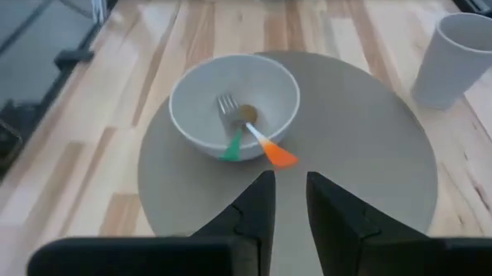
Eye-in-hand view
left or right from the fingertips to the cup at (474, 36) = right
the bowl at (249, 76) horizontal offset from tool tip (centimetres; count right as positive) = -3.3
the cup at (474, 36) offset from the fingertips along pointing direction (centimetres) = 26.6
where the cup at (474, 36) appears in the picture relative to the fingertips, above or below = above
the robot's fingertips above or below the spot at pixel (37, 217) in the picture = above
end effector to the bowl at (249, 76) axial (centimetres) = 27.4
